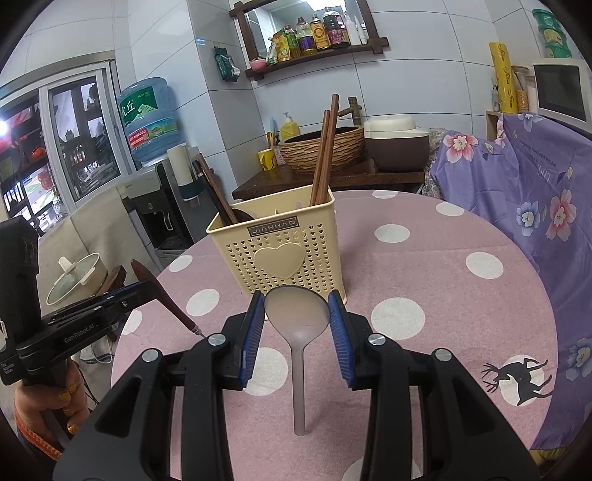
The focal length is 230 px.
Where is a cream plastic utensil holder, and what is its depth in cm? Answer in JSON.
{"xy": [288, 248], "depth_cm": 24.5}
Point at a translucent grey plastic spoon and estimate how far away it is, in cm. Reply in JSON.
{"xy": [296, 311], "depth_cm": 12.0}
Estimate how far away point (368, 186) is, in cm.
78.2
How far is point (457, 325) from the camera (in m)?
0.21
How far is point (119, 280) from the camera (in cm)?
52.1
